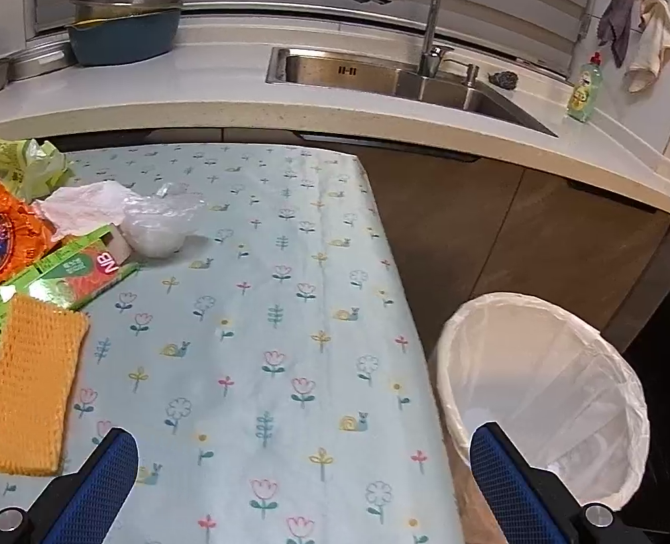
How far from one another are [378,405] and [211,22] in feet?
3.49

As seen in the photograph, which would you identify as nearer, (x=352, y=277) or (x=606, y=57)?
(x=352, y=277)

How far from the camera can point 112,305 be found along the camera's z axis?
300 millimetres

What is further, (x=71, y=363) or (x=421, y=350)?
(x=421, y=350)

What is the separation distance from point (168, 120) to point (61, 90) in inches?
11.59

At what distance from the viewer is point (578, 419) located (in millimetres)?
400

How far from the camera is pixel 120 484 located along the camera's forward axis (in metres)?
0.09

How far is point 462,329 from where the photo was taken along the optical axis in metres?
0.38

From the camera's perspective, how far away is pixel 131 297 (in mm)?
309

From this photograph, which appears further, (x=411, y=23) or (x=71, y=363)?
(x=411, y=23)

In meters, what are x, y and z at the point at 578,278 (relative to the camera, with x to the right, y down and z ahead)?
(0.575, 0.001, 0.851)

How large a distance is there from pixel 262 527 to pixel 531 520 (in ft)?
0.56

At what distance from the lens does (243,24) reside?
930 mm

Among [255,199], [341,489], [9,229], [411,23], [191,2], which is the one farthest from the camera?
[411,23]

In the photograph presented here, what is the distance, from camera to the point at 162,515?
0.18m

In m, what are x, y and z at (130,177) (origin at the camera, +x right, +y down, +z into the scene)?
(-0.255, -0.126, 0.468)

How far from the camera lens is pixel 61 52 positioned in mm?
705

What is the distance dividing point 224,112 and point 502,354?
0.49 metres

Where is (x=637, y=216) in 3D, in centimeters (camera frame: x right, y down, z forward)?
(67.9, -14.6, 73.6)

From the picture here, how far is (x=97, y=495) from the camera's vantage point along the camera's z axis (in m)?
0.07

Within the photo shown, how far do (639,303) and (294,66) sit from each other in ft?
3.52

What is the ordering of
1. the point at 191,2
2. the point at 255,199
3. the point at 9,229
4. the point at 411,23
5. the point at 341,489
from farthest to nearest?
the point at 411,23 → the point at 191,2 → the point at 255,199 → the point at 9,229 → the point at 341,489

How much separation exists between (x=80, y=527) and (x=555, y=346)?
0.48 meters
